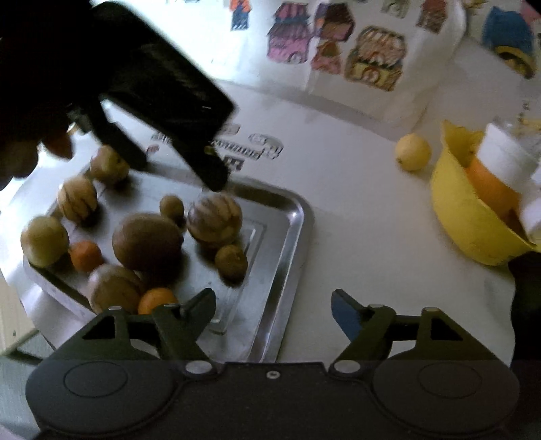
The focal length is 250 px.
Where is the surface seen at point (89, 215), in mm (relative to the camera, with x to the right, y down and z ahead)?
(-216, -20, 239)

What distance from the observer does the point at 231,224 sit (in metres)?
0.212

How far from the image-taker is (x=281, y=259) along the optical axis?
0.237 m

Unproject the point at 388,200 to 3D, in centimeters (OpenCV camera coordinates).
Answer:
(14.8, -4.3, 30.2)

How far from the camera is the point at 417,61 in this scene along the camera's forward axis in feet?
0.846

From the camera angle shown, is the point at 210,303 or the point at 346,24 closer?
the point at 210,303

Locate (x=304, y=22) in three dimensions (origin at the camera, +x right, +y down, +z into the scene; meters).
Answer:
(0.046, -0.320, 0.284)

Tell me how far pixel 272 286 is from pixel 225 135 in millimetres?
231

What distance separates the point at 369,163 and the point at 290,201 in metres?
0.156

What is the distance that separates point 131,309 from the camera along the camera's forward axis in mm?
168

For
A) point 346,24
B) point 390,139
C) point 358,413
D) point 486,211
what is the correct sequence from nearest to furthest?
point 358,413, point 486,211, point 346,24, point 390,139

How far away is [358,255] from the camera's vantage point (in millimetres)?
252

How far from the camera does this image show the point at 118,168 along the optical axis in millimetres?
242

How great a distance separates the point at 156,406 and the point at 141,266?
0.174 meters

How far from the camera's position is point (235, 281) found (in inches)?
8.70

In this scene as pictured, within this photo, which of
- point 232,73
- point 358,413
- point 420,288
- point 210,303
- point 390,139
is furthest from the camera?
point 232,73

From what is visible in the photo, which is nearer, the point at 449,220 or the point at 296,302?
the point at 296,302

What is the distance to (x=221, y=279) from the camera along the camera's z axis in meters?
0.220

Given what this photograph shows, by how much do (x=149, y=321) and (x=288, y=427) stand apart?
64mm

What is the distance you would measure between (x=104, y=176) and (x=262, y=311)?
0.229 metres

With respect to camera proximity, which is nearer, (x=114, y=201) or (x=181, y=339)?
(x=181, y=339)

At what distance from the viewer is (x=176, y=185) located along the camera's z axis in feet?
0.905

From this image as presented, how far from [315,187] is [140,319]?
0.841ft
